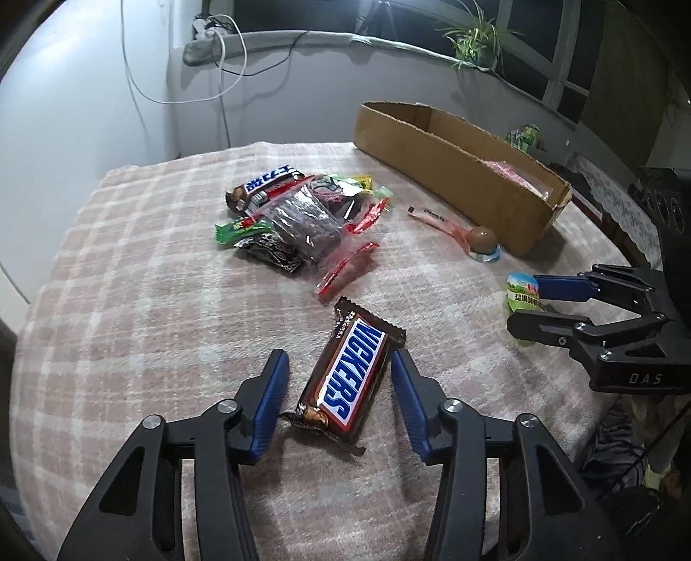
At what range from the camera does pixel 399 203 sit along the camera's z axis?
0.236 m

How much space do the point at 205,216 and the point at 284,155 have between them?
0.449 feet

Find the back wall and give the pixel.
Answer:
(87,86)

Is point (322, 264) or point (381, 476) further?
point (322, 264)

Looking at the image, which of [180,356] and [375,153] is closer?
[180,356]

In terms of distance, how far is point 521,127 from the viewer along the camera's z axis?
0.708m

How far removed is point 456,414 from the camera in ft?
0.236

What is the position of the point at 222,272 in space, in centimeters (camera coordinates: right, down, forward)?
(-7.6, -1.0, 16.0)

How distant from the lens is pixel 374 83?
1.850 feet

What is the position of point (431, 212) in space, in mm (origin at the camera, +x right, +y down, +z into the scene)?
(83, -68, 226)

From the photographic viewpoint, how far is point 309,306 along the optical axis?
0.150 meters

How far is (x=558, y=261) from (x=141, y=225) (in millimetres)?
415

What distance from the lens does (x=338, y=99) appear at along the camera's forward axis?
586mm

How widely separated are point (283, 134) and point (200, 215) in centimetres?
56.7

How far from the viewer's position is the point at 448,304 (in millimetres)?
163

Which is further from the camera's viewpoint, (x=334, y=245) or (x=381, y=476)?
(x=334, y=245)

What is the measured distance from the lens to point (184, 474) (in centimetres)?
8.2

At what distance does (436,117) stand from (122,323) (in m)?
0.471
